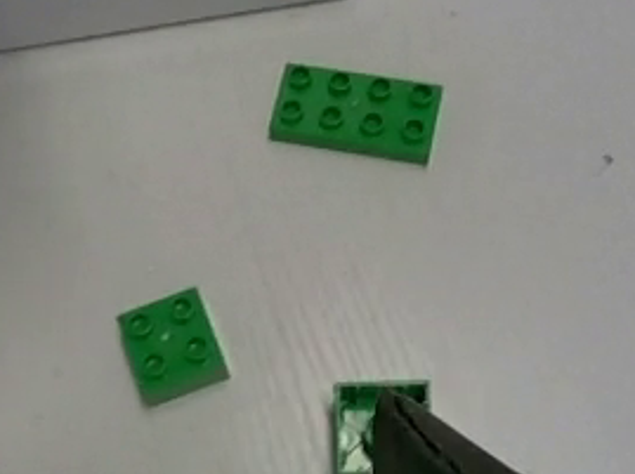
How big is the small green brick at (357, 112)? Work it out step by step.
True size ≈ 6.2 cm
Edges: (276, 99), (435, 125)
Apparent size = √((435 - 276)² + (125 - 99)²) = 161 px
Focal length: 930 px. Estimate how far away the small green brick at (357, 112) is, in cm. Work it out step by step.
Depth = focal length × true size / apparent size = 930 × 6.2 / 161 = 35.8 cm
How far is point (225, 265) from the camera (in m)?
0.357
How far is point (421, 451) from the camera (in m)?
0.119
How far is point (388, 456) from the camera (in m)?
0.138
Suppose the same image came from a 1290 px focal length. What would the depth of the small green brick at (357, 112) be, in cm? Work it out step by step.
Depth = focal length × true size / apparent size = 1290 × 6.2 / 161 = 49.7 cm
